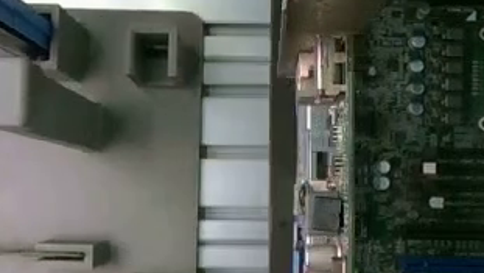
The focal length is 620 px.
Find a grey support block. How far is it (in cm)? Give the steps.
Position in the image: (8, 95)
Edges: (29, 136), (43, 72)
Size in the image = sqrt((43 - 29)^2 + (136 - 72)^2) = 66 px
Physical size: about 2.9 cm
Distance = focal length * physical size / size in the image = 620 * 2.9 / 66 = 27.2 cm
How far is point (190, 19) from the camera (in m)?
0.394
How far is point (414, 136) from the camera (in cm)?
38.0
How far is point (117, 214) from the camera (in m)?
0.393
